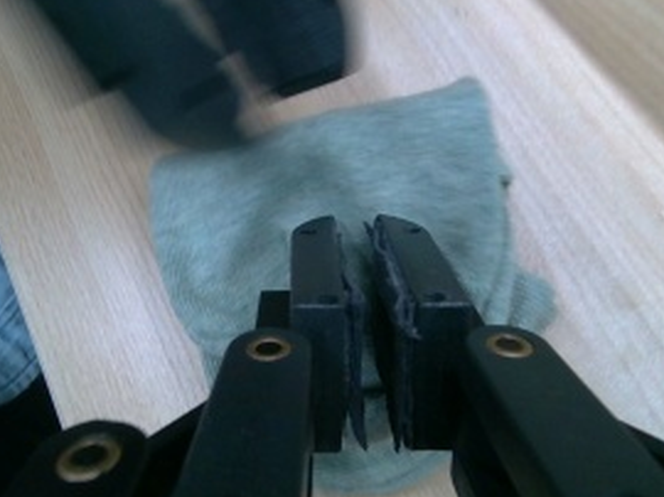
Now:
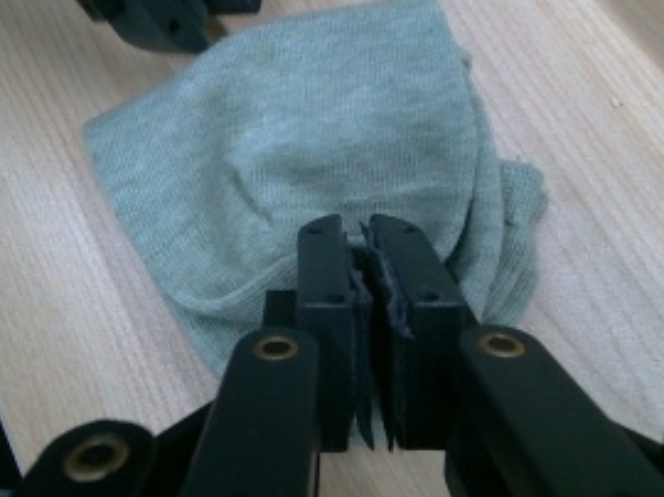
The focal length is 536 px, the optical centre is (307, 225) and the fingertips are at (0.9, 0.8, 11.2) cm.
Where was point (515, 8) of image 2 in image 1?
[564, 124]
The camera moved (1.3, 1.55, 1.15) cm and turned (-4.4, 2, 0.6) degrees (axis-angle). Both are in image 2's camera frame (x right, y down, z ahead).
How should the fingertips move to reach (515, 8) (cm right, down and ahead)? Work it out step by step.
Same point in image 1: (564, 124)
Lens distortion: small
Without the rotation = (564, 124) rotated by (4.4, -2, -0.6) degrees = (544, 80)
Parallax in y = 80 - 8 = 72 px
Pixels from centre = 80 - 225 = -145 px
Depth = (focal length * move down - pixels from centre * move ahead) / parallax = (536 * 1.55 - (-145) * 1.15) / 72 = (830.8 - (-166.75)) / 72 = 997.55 / 72 = 13.9 cm
Right of the camera = (x - centre x) * depth / focal length = (515 - 307) * 13.9 / 536 = 5.4 cm
Down from the camera = (y - centre y) * depth / focal length = (8 - 225) * 13.9 / 536 = -5.6 cm
Offset = (right, down, depth) - fingertips = (5.4, -5.6, 13.9) - (0.9, 0.8, 11.2) = (4.5, -6.4, 2.7) cm
Between the fingers? no
